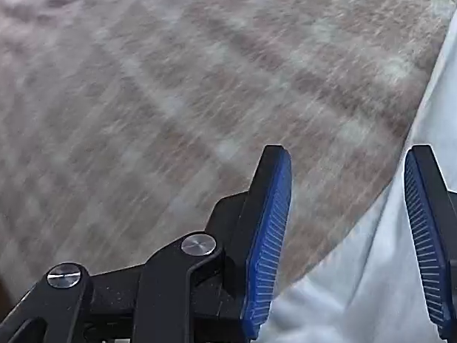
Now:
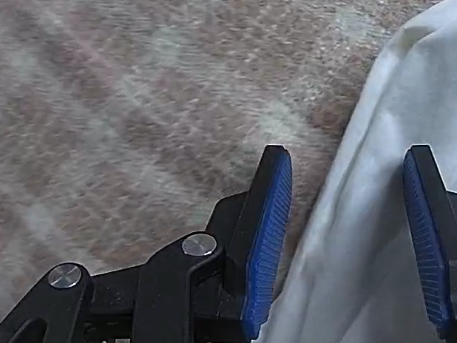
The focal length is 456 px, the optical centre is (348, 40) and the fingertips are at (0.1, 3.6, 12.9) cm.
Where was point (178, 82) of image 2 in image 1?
[331, 50]
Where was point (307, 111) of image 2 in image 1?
[415, 59]
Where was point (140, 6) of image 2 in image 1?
[301, 8]
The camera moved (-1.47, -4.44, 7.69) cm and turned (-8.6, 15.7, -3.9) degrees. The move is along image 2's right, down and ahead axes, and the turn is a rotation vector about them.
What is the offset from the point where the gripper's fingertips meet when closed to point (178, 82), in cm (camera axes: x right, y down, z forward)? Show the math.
Same point in image 1: (331, 50)
Lens distortion: significant, but it mostly cancels in the depth
Corrected for the turn = (331, 50) rotated by (8.6, -15.7, 3.9) degrees = (202, -26)
Shift in y = -26 − 82 = -108 px
Pixels from centre = -26 − 40 = -66 px
Depth = (focal length × move down − pixels from centre × move ahead) / shift = (456 × (-4.44) − (-66) × 7.69) / (-108) = (-2024.64 − (-507.54)) / (-108) = -1517.1 / (-108) = 14.0 cm
Right of the camera ≈ -5.5 cm
Down from the camera ≈ 1.4 cm
Offset = (right, down, depth) − fingertips = (-5.5, 1.4, 14.0) − (0.1, 3.6, 12.9) = (-5.6, -2.2, 1.1) cm
Between the fingers? no
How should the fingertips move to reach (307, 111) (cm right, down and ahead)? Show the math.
Same point in image 1: (415, 59)
Lens distortion: small
Corrected for the turn = (415, 59) rotated by (8.6, -15.7, 3.9) degrees = (290, -10)
Shift in y = -10 − 111 = -121 px
Pixels from centre = -10 − 40 = -50 px
Depth = (focal length × move down − pixels from centre × move ahead) / shift = (456 × (-4.44) − (-50) × 7.69) / (-121) = (-2024.64 − (-384.5)) / (-121) = -1640.14 / (-121) = 13.6 cm
Right of the camera = (x − centre x) × depth / focal length = (307 − 348) × 13.6 / 456 = -1.2 cm
Down from the camera = (y − centre y) × depth / focal length = (111 − 40) × 13.6 / 456 = 2.1 cm
Offset = (right, down, depth) − fingertips = (-1.2, 2.1, 13.6) − (0.1, 3.6, 12.9) = (-1.3, -1.5, 0.7) cm
Between the fingers? maybe
